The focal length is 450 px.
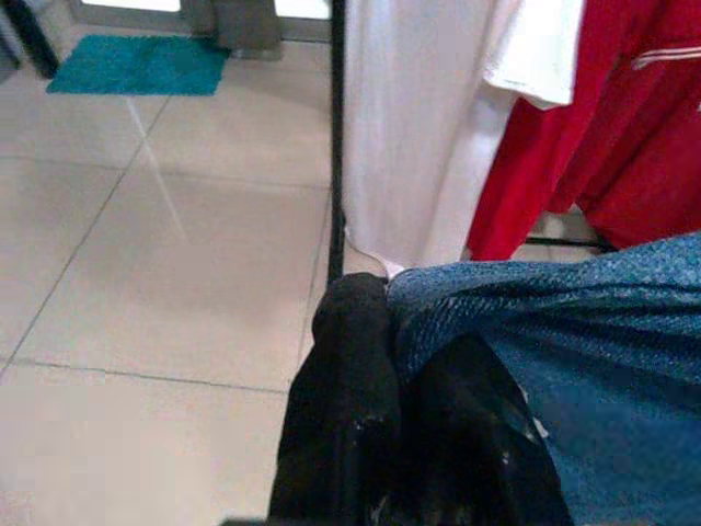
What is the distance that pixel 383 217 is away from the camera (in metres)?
0.978

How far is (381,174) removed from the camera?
882 millimetres

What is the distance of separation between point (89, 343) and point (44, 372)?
0.090 metres

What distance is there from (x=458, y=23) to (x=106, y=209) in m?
0.959

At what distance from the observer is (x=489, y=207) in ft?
2.509

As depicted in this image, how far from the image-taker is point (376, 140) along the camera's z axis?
83.0 centimetres

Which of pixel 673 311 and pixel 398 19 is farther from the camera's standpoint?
pixel 398 19

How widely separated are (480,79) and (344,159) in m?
0.370

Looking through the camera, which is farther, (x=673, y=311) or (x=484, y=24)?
(x=484, y=24)

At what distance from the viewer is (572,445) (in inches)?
3.88

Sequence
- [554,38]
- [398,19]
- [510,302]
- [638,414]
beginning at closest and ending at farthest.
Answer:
[510,302], [638,414], [554,38], [398,19]

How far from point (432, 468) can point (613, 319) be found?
0.037 metres

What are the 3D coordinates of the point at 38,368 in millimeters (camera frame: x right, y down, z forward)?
(-619, 208, 872)

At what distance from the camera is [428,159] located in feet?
2.436

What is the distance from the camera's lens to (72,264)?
3.344 ft

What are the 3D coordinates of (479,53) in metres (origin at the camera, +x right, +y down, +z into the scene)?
(0.153, -0.257, 0.549)

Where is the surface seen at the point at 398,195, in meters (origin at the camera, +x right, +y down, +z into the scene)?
(0.086, -0.132, 0.885)

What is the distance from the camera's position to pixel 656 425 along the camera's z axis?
86 mm

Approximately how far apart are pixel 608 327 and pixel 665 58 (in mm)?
553

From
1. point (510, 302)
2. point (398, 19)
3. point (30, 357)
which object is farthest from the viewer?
point (30, 357)

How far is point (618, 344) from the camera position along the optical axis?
0.075 meters

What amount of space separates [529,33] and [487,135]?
0.532 feet
